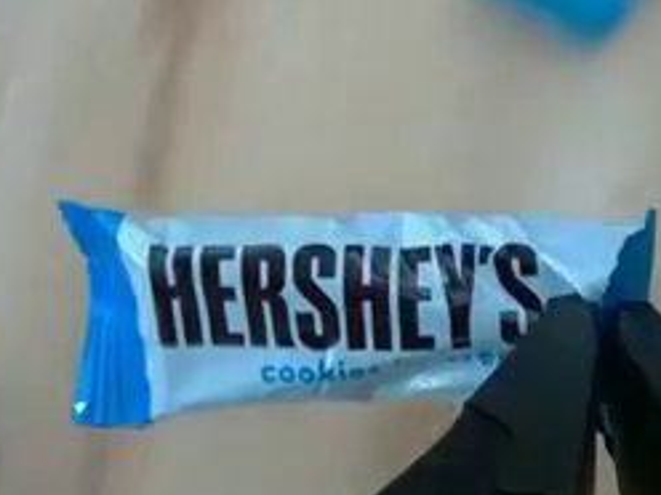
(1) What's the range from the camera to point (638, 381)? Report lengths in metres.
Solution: About 0.081 metres.
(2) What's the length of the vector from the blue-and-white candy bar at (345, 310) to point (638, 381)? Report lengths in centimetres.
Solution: Roughly 4.2 centimetres.
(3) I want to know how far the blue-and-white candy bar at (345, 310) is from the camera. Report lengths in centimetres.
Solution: The camera is 11.3 centimetres from the blue-and-white candy bar at (345, 310).
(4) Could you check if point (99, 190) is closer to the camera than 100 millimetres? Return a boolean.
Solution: False
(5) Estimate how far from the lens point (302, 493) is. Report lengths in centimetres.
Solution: It's 19.5 centimetres away.
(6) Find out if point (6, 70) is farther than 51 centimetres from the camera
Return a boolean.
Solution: False
